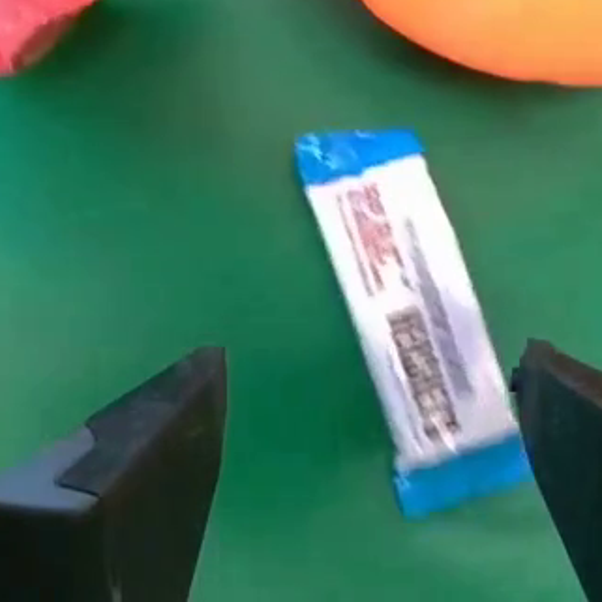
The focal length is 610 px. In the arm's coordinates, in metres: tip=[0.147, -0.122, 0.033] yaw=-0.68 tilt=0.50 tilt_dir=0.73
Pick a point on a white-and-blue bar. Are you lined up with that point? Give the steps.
White-and-blue bar: pixel (413, 319)
Where the gripper would land: (346, 363)
Gap right in the image ≈ 0.015 m
Gap up in the image ≈ 0.011 m
Image right, in the arm's axes = (cos(yaw), sin(yaw)) = (cos(-0.68), sin(-0.68)) = (0.778, -0.629)
Image up, in the arm's axes = (-sin(yaw), cos(yaw)) = (0.629, 0.778)
Move = gap right × image right + gap up × image up = 0.015 × (0.778, -0.629) + 0.011 × (0.629, 0.778) = (0.019, -0.001) m
New position = tip + move = (0.147, -0.122) + (0.019, -0.001) = (0.166, -0.123) m
Length of the move = √(0.019² + (-0.001)²) = 0.019 m
Lined up (within 0.02 m)? 0.019 < 0.02, so yes
